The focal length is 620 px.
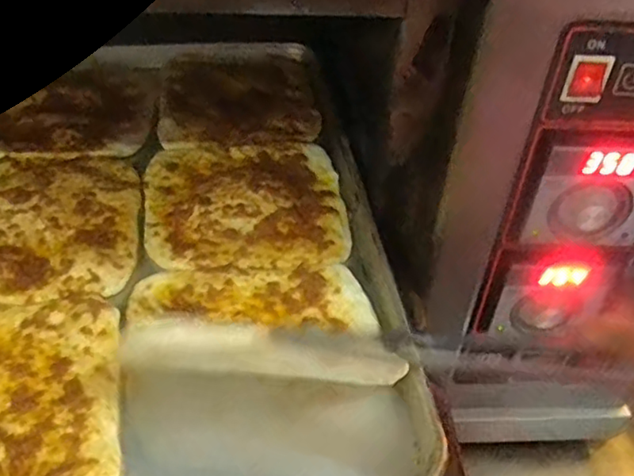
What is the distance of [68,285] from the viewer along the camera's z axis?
49.5 centimetres

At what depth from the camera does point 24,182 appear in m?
0.551

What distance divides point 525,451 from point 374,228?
329 mm

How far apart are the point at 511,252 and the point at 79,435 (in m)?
0.343

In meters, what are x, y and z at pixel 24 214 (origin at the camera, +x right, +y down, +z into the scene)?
(-0.251, -0.020, 0.531)

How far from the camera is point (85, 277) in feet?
1.638

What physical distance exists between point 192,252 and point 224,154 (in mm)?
145

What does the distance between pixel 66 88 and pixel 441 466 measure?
0.582 meters

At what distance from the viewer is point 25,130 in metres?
0.653

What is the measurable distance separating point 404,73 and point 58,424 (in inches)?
13.56

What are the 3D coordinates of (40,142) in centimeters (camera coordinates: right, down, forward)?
(-28.6, -9.9, 64.2)

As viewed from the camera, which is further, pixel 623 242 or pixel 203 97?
pixel 203 97

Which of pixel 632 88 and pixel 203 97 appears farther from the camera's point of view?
pixel 203 97

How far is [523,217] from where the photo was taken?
1.550 ft

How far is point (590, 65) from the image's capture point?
0.387 meters

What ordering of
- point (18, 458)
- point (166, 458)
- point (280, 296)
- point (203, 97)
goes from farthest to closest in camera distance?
point (203, 97) > point (280, 296) > point (166, 458) > point (18, 458)

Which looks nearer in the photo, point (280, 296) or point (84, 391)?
point (84, 391)

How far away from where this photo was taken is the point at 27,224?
0.530m

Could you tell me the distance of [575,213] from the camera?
1.518ft

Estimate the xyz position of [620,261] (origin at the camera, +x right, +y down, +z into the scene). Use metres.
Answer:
(0.243, 0.019, 0.497)

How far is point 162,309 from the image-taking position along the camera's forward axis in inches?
19.28

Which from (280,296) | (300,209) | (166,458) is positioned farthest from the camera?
(300,209)

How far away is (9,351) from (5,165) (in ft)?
0.757
